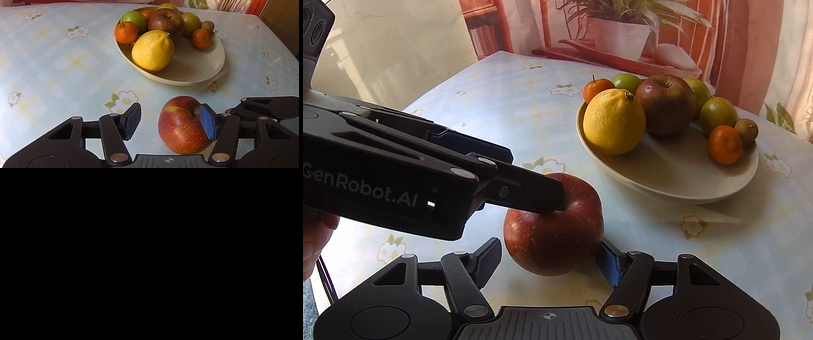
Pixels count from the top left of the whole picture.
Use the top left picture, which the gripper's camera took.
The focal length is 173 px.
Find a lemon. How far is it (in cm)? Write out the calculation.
Location: (152, 50)
Edge pixels: (142, 69), (164, 32)
Size in pixels = √((164 - 142)² + (69 - 32)²) = 43 px
Real size ≈ 5.7 cm
Distance from the camera = focal length × real size / size in pixels = 173 × 5.7 / 43 = 22.9 cm
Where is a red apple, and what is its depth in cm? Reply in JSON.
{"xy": [182, 126], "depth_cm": 14.8}
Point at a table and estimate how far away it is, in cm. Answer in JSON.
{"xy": [46, 60], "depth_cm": 21.8}
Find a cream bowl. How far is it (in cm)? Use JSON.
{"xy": [196, 81], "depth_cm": 23.7}
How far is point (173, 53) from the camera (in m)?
0.231
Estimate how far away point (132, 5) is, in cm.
39.0
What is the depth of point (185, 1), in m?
0.571
